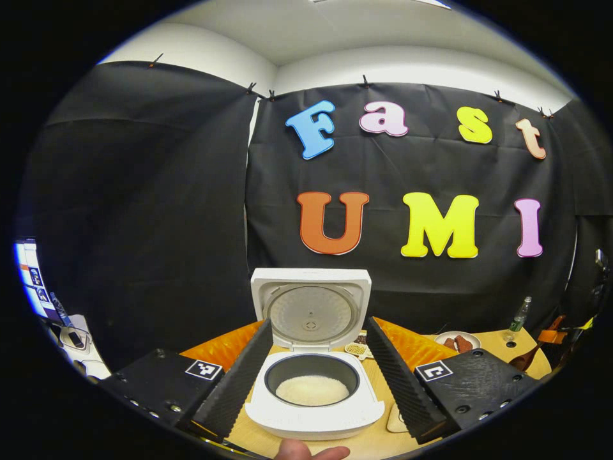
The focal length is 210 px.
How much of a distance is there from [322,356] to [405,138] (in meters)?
0.94

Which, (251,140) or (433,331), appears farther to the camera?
(251,140)

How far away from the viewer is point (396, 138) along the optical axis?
73.4 cm

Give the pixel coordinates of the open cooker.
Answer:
[315, 399]

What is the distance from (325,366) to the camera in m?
0.39

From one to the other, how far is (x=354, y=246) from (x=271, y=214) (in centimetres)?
40.8

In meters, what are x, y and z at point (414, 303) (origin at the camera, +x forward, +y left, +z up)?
(0.690, -0.427, -0.338)

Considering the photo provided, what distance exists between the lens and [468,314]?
588 millimetres

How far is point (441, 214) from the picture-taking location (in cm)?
66.4

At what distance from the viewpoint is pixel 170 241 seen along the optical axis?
664mm

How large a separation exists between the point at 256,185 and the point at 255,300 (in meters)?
0.72

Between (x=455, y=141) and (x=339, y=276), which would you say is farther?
(x=455, y=141)

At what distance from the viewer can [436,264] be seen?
0.67 meters

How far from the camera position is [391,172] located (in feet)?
2.47

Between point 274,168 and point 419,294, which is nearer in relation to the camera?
point 419,294

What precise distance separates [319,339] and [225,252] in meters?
0.63

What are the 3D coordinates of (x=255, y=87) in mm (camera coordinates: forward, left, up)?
(869, 320, 924)

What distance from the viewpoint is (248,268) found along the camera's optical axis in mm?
983
